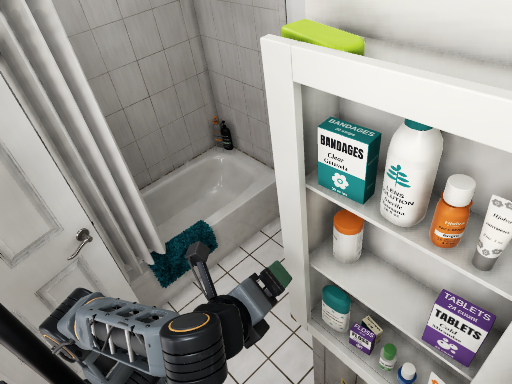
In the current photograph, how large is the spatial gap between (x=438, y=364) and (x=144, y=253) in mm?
1677

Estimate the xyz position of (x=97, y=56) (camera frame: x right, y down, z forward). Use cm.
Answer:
(-92.9, -79.4, 213.5)

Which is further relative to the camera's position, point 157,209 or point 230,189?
point 230,189

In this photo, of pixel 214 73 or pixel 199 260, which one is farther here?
pixel 214 73

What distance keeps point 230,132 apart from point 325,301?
2.300m

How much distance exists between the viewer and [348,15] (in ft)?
1.473

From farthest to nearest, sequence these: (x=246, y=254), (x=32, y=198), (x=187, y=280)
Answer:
(x=246, y=254), (x=187, y=280), (x=32, y=198)

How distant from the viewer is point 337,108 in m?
0.536

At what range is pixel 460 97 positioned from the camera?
29.0 centimetres

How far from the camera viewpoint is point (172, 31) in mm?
2380

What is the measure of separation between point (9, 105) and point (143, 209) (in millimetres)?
825

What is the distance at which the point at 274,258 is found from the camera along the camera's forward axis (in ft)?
8.349

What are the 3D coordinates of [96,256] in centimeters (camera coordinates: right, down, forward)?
(-74.9, 30.3, 171.2)

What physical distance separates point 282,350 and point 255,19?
73.52 inches

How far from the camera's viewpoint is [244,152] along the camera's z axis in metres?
2.928

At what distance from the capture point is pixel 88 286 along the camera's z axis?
1.731 m

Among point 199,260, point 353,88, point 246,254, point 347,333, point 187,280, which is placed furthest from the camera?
point 246,254

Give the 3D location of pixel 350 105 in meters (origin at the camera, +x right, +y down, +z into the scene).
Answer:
(0.135, -0.124, 0.522)

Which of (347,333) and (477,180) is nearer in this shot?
(477,180)

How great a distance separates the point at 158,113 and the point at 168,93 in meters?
0.157

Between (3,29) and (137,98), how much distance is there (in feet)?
4.029

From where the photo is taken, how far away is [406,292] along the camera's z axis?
599mm

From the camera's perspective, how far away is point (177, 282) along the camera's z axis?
7.781 feet
